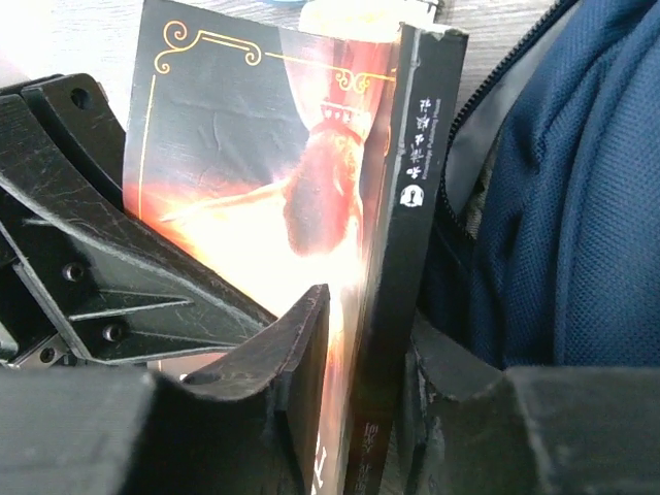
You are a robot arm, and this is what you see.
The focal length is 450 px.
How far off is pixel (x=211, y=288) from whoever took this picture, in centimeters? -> About 15.7 cm.
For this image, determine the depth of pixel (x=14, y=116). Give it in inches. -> About 5.8 in.
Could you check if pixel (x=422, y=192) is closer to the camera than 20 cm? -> Yes.
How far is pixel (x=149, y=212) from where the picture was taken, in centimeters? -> About 15.9 cm.
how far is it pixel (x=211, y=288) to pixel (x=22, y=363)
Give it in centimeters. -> About 7.9 cm.
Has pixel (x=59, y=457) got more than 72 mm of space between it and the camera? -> No.
